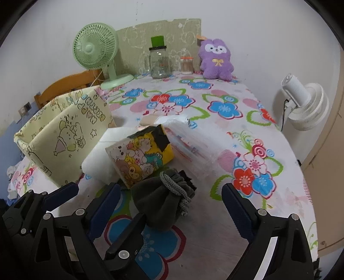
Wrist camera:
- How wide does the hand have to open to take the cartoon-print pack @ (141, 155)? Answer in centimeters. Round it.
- 5 cm.
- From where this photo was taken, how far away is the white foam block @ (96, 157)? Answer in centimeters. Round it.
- 16 cm.
